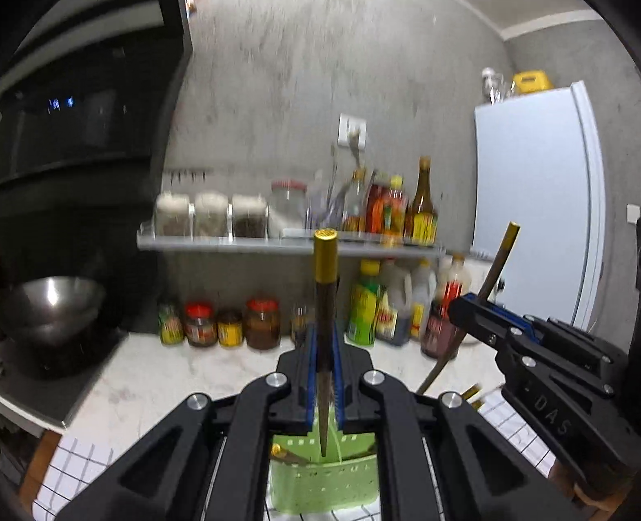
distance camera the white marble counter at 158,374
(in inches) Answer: Around 16.8 inches.
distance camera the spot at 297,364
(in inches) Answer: Around 3.5 inches.
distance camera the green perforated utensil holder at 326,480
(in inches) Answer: Around 7.0 inches.
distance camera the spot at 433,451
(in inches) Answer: Around 2.2 inches.
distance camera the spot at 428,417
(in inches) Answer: Around 2.5 inches.
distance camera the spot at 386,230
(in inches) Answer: Around 25.3 inches.
